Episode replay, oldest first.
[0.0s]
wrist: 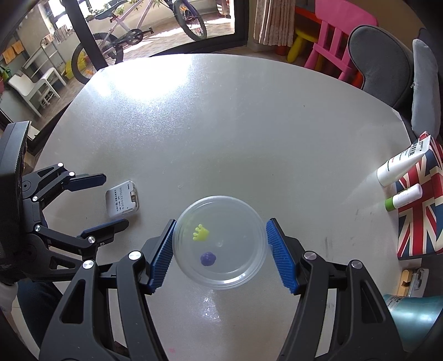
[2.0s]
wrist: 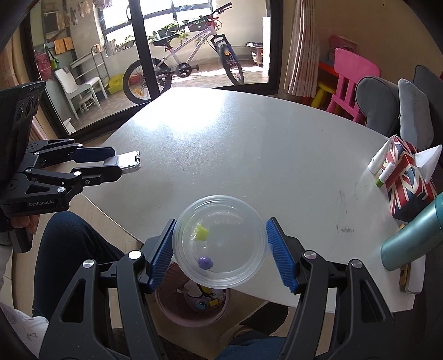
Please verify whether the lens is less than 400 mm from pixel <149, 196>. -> yes
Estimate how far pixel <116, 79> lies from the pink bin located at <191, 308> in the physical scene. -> 3117 mm
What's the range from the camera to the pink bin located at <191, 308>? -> 496 mm
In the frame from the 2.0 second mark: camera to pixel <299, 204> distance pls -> 262 mm
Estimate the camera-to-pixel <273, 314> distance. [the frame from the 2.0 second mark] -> 435 mm
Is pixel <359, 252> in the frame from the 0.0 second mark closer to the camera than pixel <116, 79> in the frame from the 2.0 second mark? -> yes
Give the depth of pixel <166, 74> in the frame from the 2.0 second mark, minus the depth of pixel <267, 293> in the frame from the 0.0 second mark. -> 1175 mm
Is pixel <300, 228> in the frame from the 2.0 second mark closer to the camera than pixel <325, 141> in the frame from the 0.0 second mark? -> no
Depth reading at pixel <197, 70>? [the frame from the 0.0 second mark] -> 275 mm
